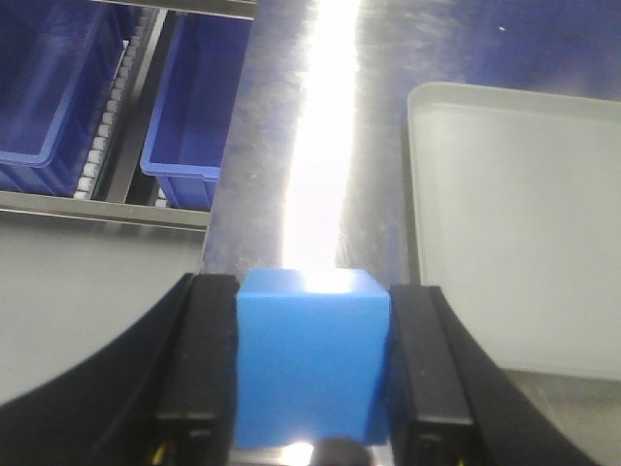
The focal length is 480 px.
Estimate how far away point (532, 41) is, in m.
0.470
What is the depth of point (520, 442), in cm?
6.7
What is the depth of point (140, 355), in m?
0.081
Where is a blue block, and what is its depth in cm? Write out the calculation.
Position in the image: (313, 329)
Opposite edges: (311, 441), (313, 271)
Size in pixels = √((313 − 311)² + (441 − 271)²) = 170 px
Physical size ≈ 3.9 cm
Depth = focal length × physical size ÷ size in pixels = 480 × 3.9 ÷ 170 = 11.0 cm
